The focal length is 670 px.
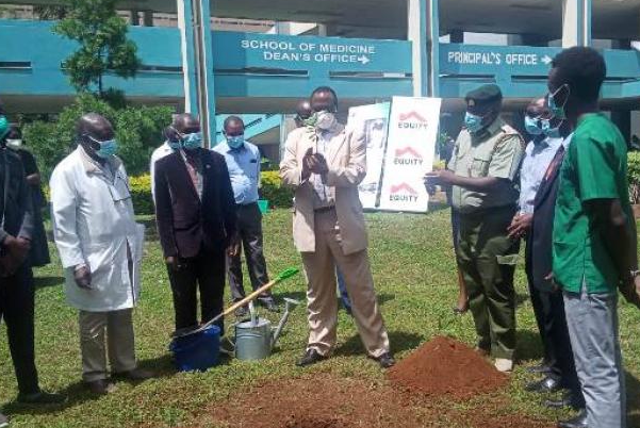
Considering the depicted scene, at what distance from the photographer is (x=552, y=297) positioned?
425 centimetres

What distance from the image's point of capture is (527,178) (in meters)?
4.80

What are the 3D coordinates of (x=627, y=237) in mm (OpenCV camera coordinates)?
(1356, 106, 2908)

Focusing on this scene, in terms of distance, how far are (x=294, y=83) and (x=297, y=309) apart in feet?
44.9

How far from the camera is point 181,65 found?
1804 cm

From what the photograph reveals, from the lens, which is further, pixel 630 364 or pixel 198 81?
pixel 198 81

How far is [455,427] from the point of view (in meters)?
3.88

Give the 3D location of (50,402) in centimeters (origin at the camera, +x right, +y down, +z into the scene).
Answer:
(-183, 128, 457)

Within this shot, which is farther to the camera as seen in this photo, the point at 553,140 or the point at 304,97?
the point at 304,97

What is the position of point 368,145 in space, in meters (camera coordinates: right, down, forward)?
(0.86, -1.20, 11.70)

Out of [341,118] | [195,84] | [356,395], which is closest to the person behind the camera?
[356,395]

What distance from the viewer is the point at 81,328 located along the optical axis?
15.5 feet

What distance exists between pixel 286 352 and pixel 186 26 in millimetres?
14228

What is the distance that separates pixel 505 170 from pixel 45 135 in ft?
29.3

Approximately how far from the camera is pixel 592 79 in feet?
10.2

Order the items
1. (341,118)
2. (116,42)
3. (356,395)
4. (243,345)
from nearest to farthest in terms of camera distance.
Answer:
(356,395) → (243,345) → (116,42) → (341,118)

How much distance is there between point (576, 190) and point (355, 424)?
1.95m

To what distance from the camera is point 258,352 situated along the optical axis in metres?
5.26

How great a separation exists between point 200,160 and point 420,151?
6018mm

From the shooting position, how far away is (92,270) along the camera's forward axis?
15.1 ft

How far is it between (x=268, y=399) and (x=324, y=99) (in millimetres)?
2148

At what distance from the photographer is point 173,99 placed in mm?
18690

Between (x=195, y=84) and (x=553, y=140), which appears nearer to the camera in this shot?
(x=553, y=140)
